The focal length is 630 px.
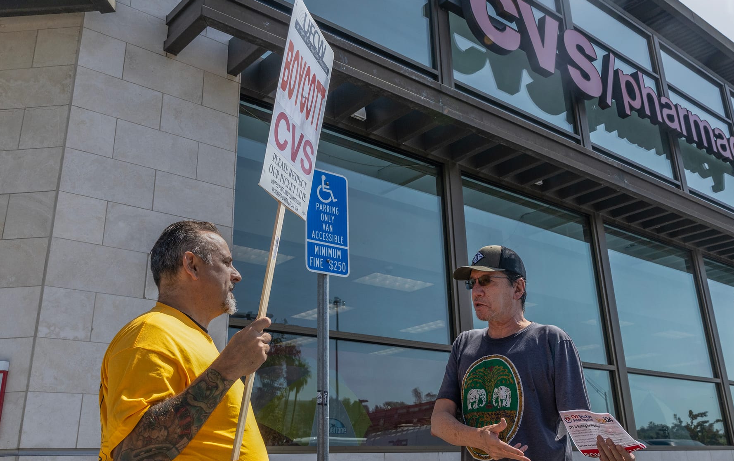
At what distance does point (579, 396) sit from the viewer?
280 cm

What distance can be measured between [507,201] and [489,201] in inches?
12.9

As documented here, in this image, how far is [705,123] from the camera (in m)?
10.6

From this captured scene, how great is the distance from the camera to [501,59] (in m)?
7.99

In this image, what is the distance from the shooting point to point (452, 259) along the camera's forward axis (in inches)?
264

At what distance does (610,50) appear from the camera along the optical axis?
9755mm

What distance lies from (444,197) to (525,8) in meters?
2.98

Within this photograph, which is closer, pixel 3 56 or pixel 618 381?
pixel 3 56

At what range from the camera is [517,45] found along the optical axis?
25.5ft

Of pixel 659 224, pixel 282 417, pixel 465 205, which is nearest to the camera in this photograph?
pixel 282 417

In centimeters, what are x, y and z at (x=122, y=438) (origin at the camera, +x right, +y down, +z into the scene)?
(-73, 62, 184)

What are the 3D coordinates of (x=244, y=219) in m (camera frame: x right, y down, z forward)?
(-1.07, -0.09, 5.42)

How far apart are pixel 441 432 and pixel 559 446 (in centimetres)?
56

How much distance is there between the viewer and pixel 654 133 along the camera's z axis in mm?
9959

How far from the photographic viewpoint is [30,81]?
4.71 m

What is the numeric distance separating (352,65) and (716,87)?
9582mm

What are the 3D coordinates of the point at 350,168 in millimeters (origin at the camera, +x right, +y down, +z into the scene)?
(-171, -638, 6419)

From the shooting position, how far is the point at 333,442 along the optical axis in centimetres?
526

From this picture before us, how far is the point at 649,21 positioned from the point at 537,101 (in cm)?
436

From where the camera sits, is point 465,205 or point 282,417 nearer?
point 282,417

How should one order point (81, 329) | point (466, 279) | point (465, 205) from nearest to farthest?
point (466, 279) → point (81, 329) → point (465, 205)

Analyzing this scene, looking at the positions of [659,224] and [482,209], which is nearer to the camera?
[482,209]

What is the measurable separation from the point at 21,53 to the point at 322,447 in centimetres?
382
